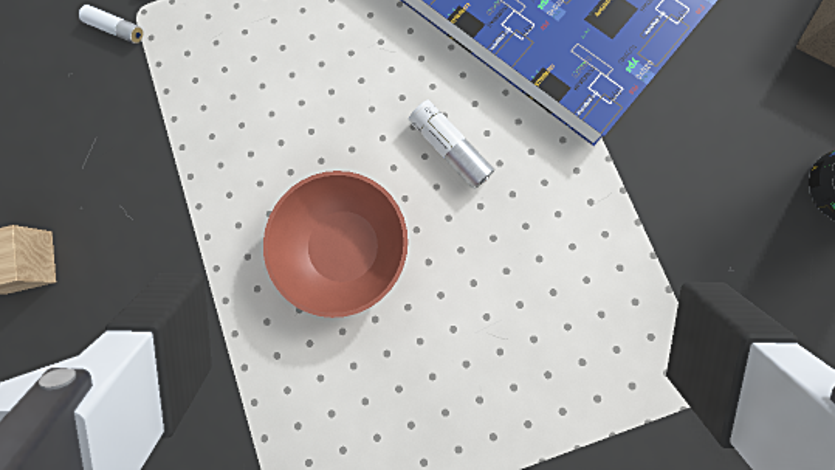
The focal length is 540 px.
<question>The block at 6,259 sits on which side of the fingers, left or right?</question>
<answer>left</answer>
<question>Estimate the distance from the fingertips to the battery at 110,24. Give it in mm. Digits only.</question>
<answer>418</answer>
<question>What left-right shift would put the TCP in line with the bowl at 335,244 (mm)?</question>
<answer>left 56</answer>
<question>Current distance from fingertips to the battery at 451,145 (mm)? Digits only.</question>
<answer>266</answer>
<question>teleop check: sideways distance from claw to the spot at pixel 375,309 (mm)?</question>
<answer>left 27</answer>
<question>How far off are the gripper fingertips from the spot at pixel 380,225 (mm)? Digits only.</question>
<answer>264</answer>
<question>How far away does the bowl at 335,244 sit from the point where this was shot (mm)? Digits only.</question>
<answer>388</answer>
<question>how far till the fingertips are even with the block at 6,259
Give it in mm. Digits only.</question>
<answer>232</answer>
